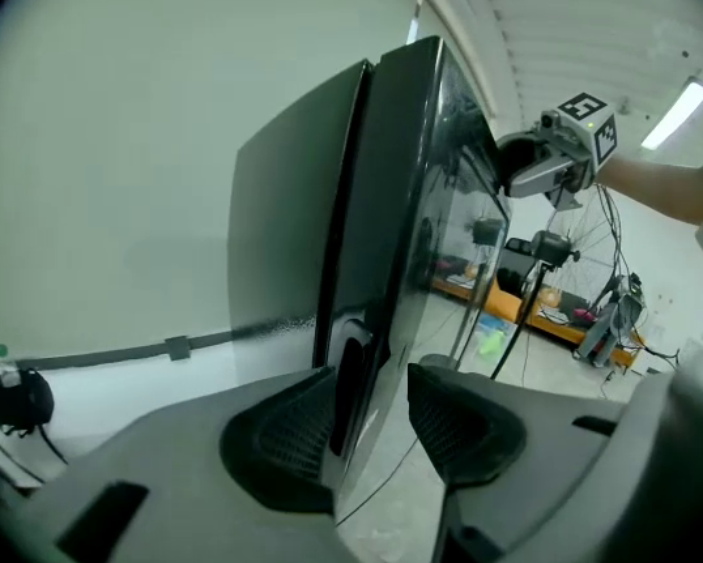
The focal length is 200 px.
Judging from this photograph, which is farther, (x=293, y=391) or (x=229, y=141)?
(x=229, y=141)

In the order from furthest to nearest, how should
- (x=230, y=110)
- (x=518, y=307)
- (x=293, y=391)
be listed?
(x=518, y=307) > (x=230, y=110) > (x=293, y=391)

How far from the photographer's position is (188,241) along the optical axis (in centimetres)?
49.7

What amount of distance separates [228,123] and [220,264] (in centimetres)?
43.3

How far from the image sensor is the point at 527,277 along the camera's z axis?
6.089ft

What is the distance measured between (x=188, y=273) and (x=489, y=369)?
1.972m

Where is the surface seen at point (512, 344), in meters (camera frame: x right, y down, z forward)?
(0.968, 0.396, 0.964)

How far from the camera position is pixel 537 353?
164.2cm

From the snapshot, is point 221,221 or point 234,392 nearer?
point 234,392

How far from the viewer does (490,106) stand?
144.4 centimetres

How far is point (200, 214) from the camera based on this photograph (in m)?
0.491

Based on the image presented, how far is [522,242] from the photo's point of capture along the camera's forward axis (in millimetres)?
1951

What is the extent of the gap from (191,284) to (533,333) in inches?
131.74

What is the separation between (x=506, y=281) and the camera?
2.024 m

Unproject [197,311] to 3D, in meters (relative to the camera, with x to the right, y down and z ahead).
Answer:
(-0.531, 0.109, 0.595)

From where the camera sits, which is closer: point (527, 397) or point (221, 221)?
point (527, 397)

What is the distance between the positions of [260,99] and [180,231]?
0.458 meters

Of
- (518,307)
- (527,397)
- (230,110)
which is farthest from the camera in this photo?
(518,307)

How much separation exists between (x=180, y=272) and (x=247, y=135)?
461 mm

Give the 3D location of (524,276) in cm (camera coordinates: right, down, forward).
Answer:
(204.5, -3.7, 186.8)

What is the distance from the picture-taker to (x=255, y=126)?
1.530ft

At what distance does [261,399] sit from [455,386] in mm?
70

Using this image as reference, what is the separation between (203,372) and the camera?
57.4 centimetres
